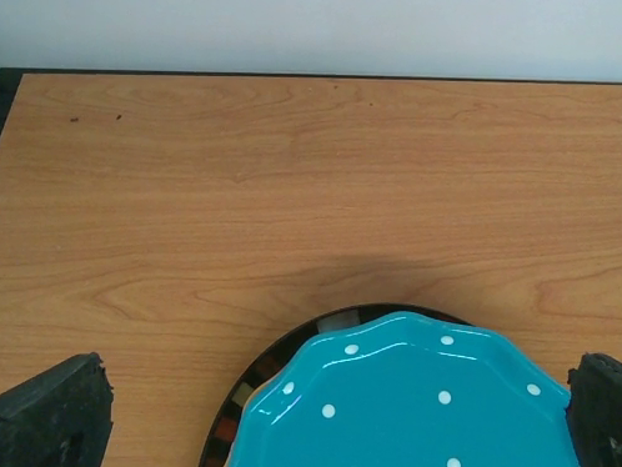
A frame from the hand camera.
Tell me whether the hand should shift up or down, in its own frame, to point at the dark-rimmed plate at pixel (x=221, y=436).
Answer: You'd move down.
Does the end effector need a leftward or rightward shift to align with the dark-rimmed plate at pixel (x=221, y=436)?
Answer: Confirmed: left.
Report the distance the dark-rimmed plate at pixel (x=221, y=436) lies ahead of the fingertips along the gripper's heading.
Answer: 12.4 centimetres forward.
